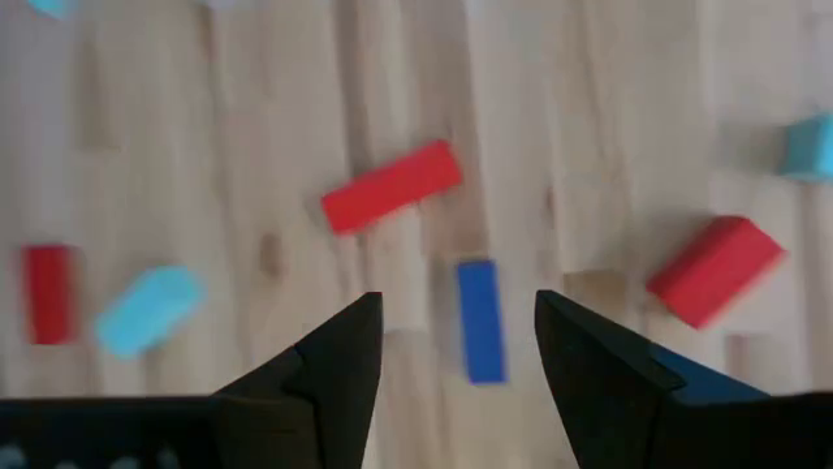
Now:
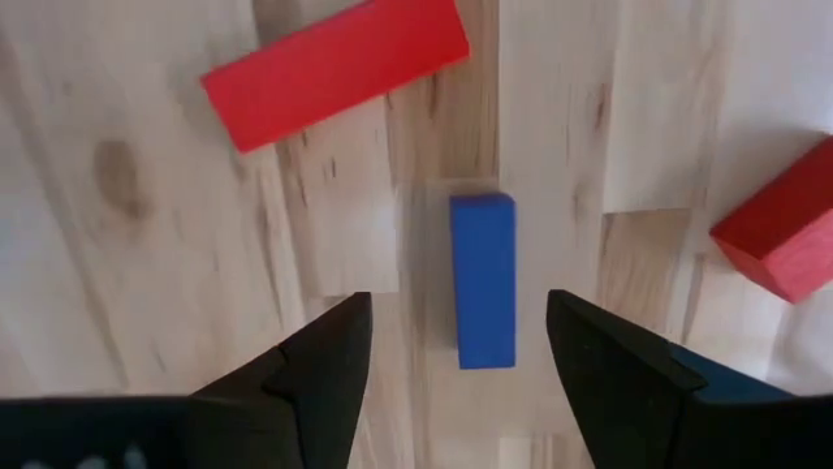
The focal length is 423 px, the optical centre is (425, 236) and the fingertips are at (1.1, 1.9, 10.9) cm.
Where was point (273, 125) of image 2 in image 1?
[355, 220]
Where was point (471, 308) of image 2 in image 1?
[472, 335]
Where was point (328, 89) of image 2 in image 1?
[385, 200]
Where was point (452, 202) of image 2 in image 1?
[459, 266]
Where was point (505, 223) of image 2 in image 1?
[494, 279]
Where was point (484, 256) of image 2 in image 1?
[479, 300]
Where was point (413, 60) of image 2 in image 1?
[431, 182]
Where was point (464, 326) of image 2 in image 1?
[470, 351]
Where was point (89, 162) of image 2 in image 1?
[256, 246]
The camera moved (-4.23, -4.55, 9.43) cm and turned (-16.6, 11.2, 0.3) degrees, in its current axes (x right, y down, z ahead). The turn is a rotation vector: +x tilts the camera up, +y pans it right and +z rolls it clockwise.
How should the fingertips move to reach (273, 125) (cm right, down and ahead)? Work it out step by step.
Match in image 1: (355, 220)
Lens distortion: small
Corrected for the turn = (355, 220) rotated by (16.6, -11.2, -0.3) degrees = (258, 88)
Disparity in y = 88 − 125 = -37 px
Pixels from centre = 88 − 236 = -148 px
Depth = (focal length × move down − pixels from centre × move ahead) ÷ disparity = (423 × (-4.55) − (-148) × 9.43) ÷ (-37) = (-1924.65 − (-1395.64)) ÷ (-37) = -529.01 ÷ (-37) = 14.3 cm
Right of the camera = (x − centre x) × depth ÷ focal length = (273 − 425) × 14.3 ÷ 423 = -5.1 cm
Down from the camera = (y − centre y) × depth ÷ focal length = (125 − 236) × 14.3 ÷ 423 = -3.8 cm
Offset = (right, down, depth) − fingertips = (-5.1, -3.8, 14.3) − (1.1, 1.9, 10.9) = (-6.2, -5.7, 3.4) cm
Would closing now pinch that exact spot? no
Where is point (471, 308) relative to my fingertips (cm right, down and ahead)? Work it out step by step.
Match in image 1: (472, 335)
Lens distortion: small
Corrected for the turn = (472, 335) rotated by (16.6, -11.2, -0.3) degrees = (389, 210)
Disparity in y = 210 − 308 = -98 px
Pixels from centre = 210 − 236 = -26 px
Depth = (focal length × move down − pixels from centre × move ahead) ÷ disparity = (423 × (-4.55) − (-26) × 9.43) ÷ (-98) = (-1924.65 − (-245.18)) ÷ (-98) = -1679.47 ÷ (-98) = 17.1 cm
Right of the camera = (x − centre x) × depth ÷ focal length = (471 − 425) × 17.1 ÷ 423 = 1.9 cm
Down from the camera = (y − centre y) × depth ÷ focal length = (308 − 236) × 17.1 ÷ 423 = 2.9 cm
Offset = (right, down, depth) − fingertips = (1.9, 2.9, 17.1) − (1.1, 1.9, 10.9) = (0.8, 1.0, 6.2) cm
Would closing now pinch that exact spot? no
